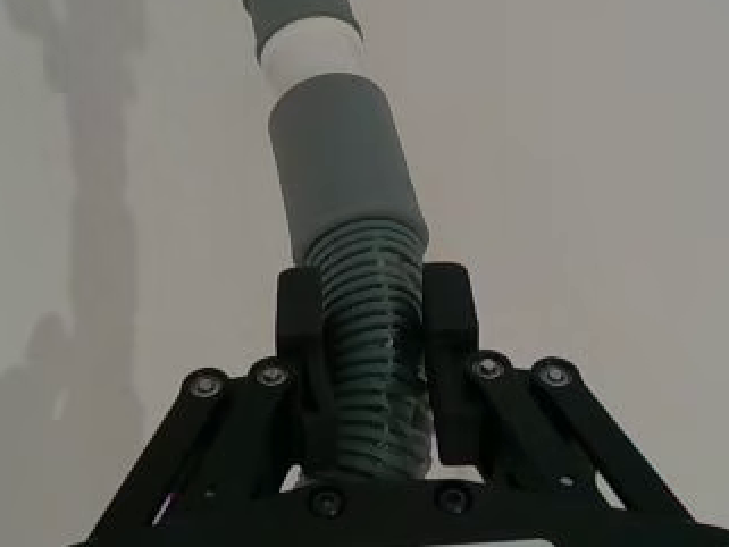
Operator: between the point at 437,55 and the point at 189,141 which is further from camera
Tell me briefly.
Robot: The point at 437,55 is more distant.
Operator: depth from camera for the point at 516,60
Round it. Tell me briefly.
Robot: The depth is 47 centimeters.
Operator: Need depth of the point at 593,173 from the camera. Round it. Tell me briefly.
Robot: Looks like 47 centimeters.
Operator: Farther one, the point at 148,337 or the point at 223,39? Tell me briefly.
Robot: The point at 223,39 sits farther back.
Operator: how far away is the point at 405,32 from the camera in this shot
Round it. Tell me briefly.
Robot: The camera is 47 centimeters from the point at 405,32.
